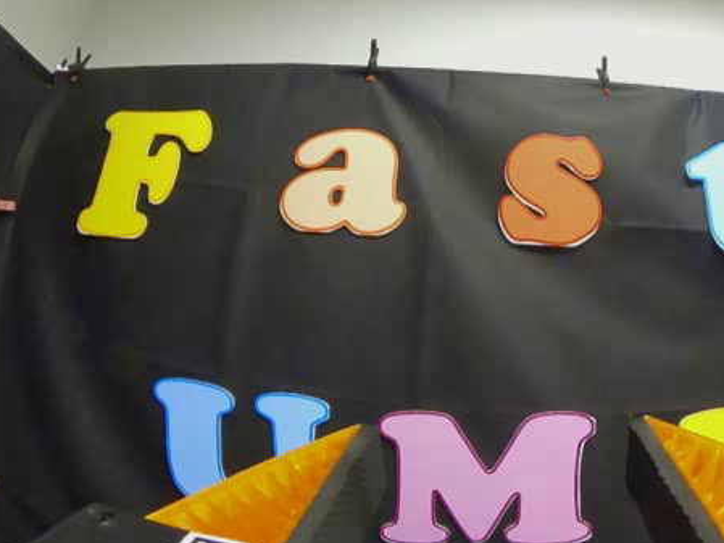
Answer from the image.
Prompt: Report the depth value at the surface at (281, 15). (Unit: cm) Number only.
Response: 122.6

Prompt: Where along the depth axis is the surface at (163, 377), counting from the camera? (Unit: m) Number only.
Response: 0.826

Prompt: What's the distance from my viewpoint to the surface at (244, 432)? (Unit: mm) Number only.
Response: 791

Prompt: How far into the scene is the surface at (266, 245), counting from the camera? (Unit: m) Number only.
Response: 0.838

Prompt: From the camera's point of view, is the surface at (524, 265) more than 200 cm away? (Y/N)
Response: N

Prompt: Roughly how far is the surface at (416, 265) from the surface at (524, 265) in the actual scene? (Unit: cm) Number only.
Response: 16.7

